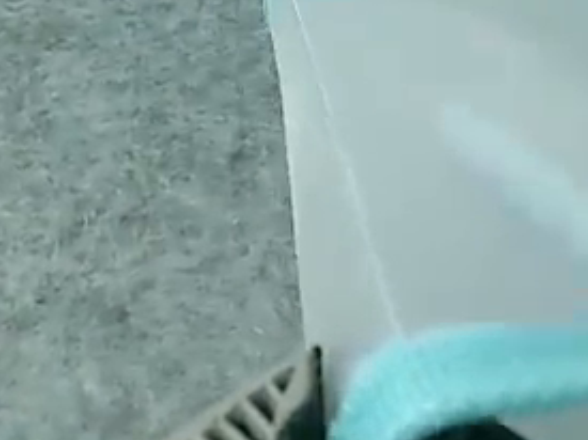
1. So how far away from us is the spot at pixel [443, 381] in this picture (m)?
approximately 0.102 m
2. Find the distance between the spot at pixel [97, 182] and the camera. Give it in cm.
approximately 25.9 cm
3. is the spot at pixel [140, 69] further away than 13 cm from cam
yes
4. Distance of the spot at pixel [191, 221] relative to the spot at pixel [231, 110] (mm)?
approximately 39 mm
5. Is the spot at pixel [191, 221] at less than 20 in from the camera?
yes
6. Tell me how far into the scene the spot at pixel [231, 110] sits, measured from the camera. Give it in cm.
approximately 27.3 cm
